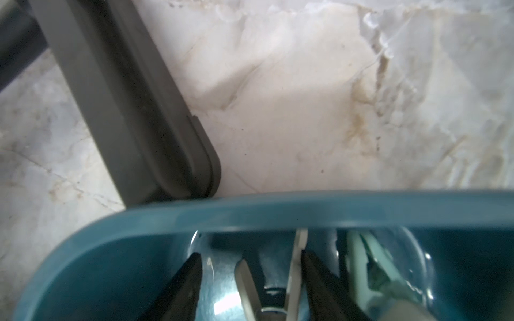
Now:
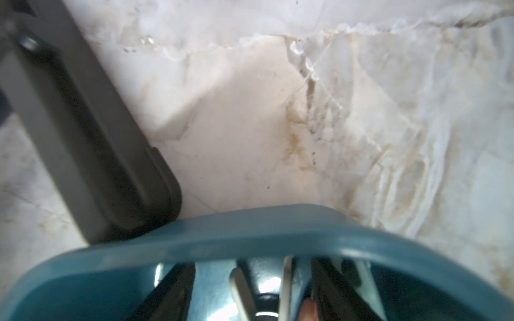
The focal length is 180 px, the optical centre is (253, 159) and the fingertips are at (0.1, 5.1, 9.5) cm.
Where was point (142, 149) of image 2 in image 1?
[185, 115]
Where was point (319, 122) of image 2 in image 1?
[388, 104]
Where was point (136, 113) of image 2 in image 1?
[177, 75]
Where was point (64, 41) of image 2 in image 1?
out of view
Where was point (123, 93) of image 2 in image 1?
[164, 52]
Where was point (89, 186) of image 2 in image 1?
[136, 142]
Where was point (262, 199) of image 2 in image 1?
[314, 183]
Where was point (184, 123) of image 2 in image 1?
[232, 92]
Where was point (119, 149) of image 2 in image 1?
[166, 108]
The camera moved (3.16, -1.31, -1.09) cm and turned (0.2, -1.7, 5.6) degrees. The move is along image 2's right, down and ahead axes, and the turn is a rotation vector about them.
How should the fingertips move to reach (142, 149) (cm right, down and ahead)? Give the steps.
Same point in image 1: (185, 115)
Lens distortion: small
Corrected for the turn = (185, 115) rotated by (-0.2, 1.7, -5.6) degrees = (187, 123)
Disparity in x = 187 − 142 = 45 px
Pixels from centre = 187 − 253 = -66 px
Depth = (focal length × move right − pixels from centre × move ahead) ÷ disparity = (180 × 3.16 − (-66) × (-1.09)) ÷ 45 = (568.8 − 71.94) ÷ 45 = 496.86 ÷ 45 = 11.0 cm
Right of the camera = (x − centre x) × depth ÷ focal length = (142 − 253) × 11.0 ÷ 180 = -6.8 cm
Down from the camera = (y − centre y) × depth ÷ focal length = (149 − 159) × 11.0 ÷ 180 = -0.6 cm
From the fingertips = (right, down, depth) − fingertips = (-6.8, -0.6, 11.0) − (0.1, 5.1, 9.5) = (-6.9, -5.7, 1.5) cm
Between the fingers? no
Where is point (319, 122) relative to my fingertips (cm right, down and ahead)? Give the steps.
Same point in image 1: (388, 104)
Lens distortion: small
Corrected for the turn = (388, 104) rotated by (-0.2, 1.7, -5.6) degrees = (390, 90)
Disparity in x = 390 − 319 = 71 px
Pixels from centre = 390 − 253 = 137 px
Depth = (focal length × move right − pixels from centre × move ahead) ÷ disparity = (180 × 3.16 − 137 × (-1.09)) ÷ 71 = (568.8 − (-149.33)) ÷ 71 = 718.13 ÷ 71 = 10.1 cm
Right of the camera ≈ 3.7 cm
Down from the camera ≈ -1.9 cm
From the fingertips = (right, down, depth) − fingertips = (3.7, -1.9, 10.1) − (0.1, 5.1, 9.5) = (3.6, -7.0, 0.6) cm
Between the fingers? no
